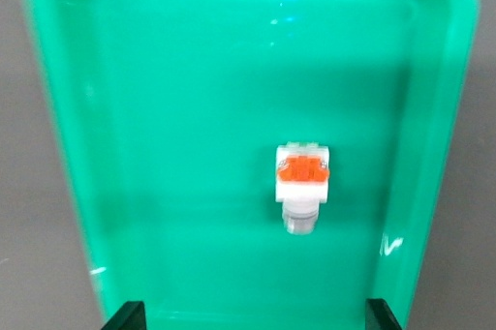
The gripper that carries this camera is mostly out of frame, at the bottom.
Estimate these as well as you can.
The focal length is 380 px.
### Looking at the wrist feed, should the fingers be moved up or down to point at the green tray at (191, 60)?
A) up B) down
A)

### So is the green tray left of the fingers, or right of them?
A) right B) left
B)

### What distance along the pointing axis separates the jaws from the green tray?
A) 0.160 m B) 0.105 m
B)

